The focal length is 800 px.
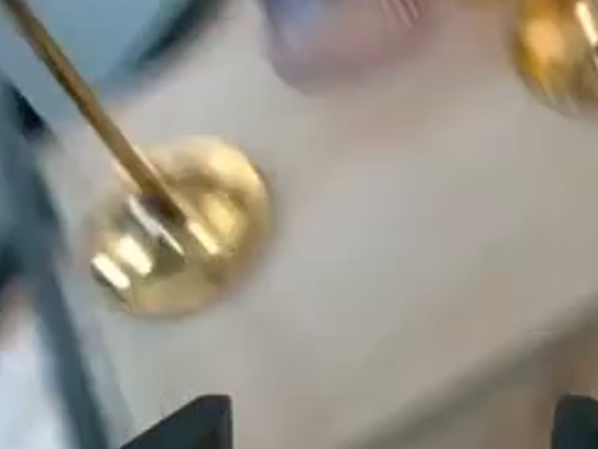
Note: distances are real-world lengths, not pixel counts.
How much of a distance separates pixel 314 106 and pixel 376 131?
3.1cm

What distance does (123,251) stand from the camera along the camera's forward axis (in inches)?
10.60

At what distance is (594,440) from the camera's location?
3.53 inches

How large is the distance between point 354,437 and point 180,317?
0.248ft

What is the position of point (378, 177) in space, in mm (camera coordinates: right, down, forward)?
(26, -15, 261)

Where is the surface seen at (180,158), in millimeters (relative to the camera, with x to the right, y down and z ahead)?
(-44, -24, 297)

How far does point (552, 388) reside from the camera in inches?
13.84

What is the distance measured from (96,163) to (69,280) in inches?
2.31

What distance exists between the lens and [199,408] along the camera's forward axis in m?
0.10

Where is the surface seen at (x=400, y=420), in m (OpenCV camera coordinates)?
(0.026, 0.051, 0.202)

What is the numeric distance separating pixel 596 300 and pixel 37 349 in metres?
0.35

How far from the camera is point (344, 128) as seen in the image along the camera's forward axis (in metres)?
0.28

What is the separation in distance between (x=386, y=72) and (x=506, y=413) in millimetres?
164

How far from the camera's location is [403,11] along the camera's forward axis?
0.949 ft

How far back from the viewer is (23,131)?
304 mm

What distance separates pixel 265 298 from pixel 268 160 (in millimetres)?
61

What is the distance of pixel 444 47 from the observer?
291mm

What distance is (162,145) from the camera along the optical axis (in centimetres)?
31.1
